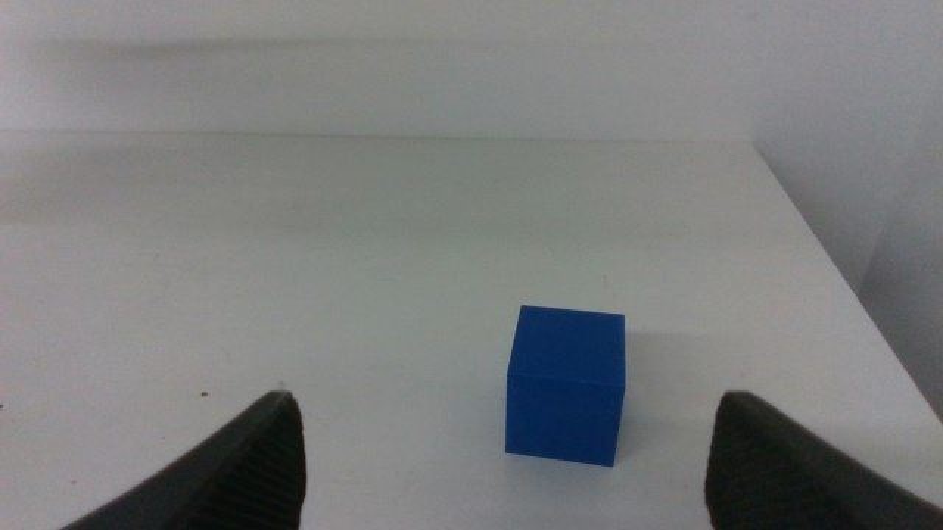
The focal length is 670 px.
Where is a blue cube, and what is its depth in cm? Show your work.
Location: (568, 354)
Edge pixels: (556, 458), (574, 311)
Apparent span = √((574 - 556)² + (458 - 311)²) = 148 px
Actual span ≈ 6.7 cm
Distance = focal length × actual span / apparent span = 670 × 6.7 / 148 = 30.3 cm
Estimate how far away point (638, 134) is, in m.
0.625
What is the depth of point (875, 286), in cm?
65.5
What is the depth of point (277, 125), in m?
0.644
